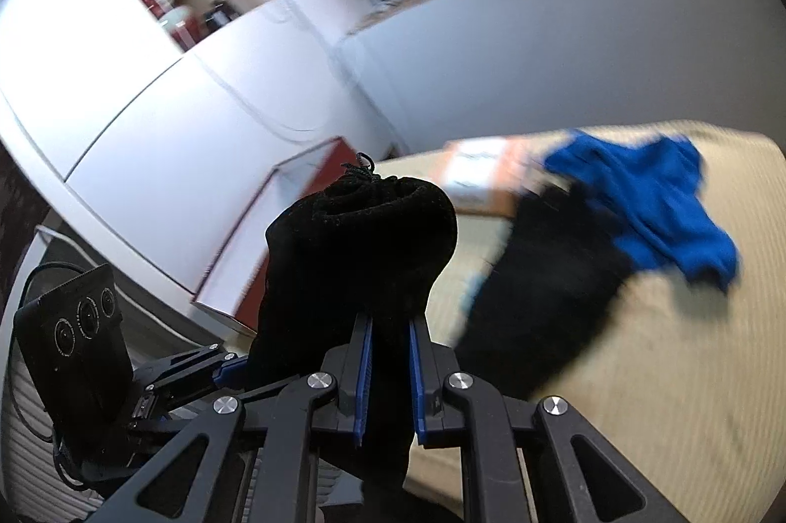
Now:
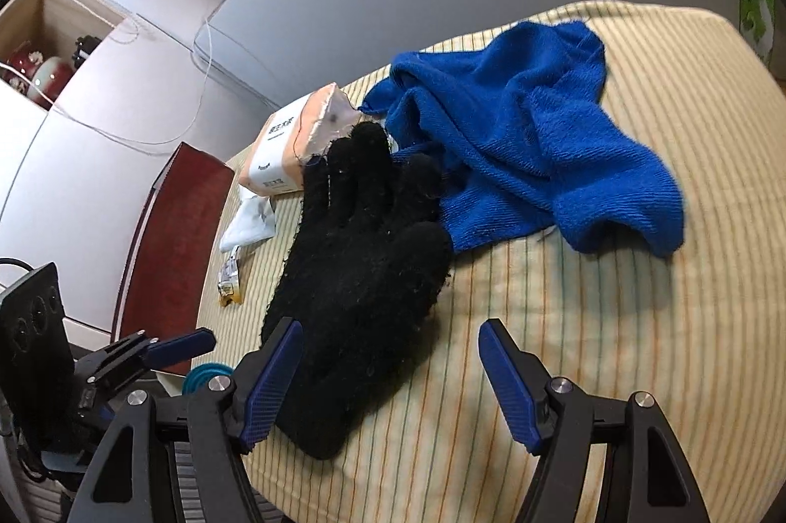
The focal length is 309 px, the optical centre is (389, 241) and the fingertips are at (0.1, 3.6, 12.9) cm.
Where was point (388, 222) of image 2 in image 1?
[587, 249]
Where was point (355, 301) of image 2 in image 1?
[569, 295]
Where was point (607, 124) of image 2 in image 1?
[703, 213]
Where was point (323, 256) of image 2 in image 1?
[533, 265]
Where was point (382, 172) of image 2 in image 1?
[581, 215]
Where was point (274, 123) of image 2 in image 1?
[463, 150]
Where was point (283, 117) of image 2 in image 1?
[473, 149]
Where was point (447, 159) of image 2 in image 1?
[619, 216]
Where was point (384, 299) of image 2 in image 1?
[587, 295]
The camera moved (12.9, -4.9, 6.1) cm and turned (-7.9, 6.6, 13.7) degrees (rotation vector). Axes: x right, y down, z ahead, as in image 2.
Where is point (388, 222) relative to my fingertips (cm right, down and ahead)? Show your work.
Match in image 1: (587, 249)
Lens distortion: too large to triangulate
Estimated depth ≈ 16.8 cm
Right of the camera = (x - centre x) * depth / focal length = (388 - 389) * 16.8 / 309 = -0.1 cm
Down from the camera = (y - centre y) * depth / focal length = (222 - 241) * 16.8 / 309 = -1.0 cm
Offset = (right, down, depth) - fingertips = (-0.1, -1.0, 16.8) - (0.1, 3.6, 12.9) = (-0.2, -4.6, 3.9) cm
If I closed now, would that point be between the fingertips? no
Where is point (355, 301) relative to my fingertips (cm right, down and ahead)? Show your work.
Match in image 1: (569, 295)
Lens distortion: too large to triangulate
Estimated depth ≈ 14.2 cm
Right of the camera = (x - centre x) * depth / focal length = (355 - 389) * 14.2 / 309 = -1.6 cm
Down from the camera = (y - centre y) * depth / focal length = (301 - 241) * 14.2 / 309 = 2.8 cm
Offset = (right, down, depth) - fingertips = (-1.6, 2.8, 14.2) - (0.1, 3.6, 12.9) = (-1.7, -0.8, 1.3) cm
If I closed now, would that point be between the fingertips? maybe
